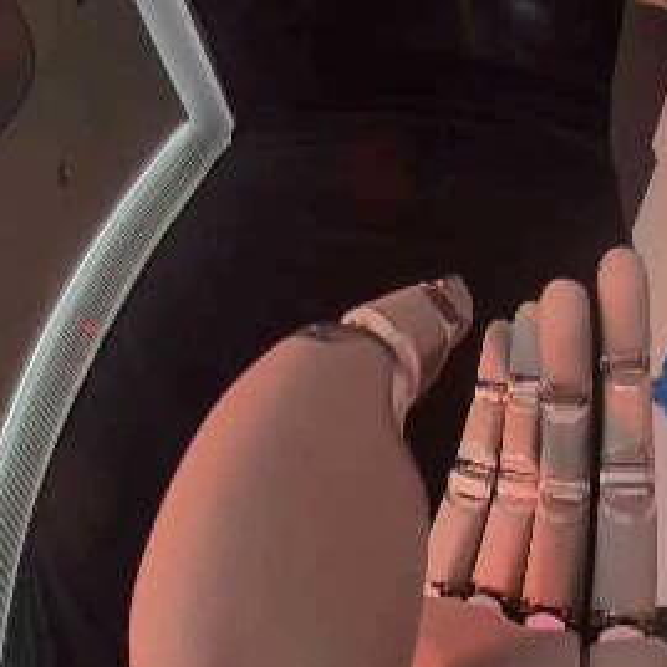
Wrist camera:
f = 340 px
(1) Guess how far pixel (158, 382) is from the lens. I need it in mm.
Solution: 1033 mm
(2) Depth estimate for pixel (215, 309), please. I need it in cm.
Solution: 104.7 cm
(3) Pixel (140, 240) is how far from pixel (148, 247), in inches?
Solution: 1.7 in
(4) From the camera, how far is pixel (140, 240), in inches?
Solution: 55.1 in
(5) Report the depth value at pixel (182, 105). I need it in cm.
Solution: 155.7 cm
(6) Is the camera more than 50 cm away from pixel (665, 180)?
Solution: no
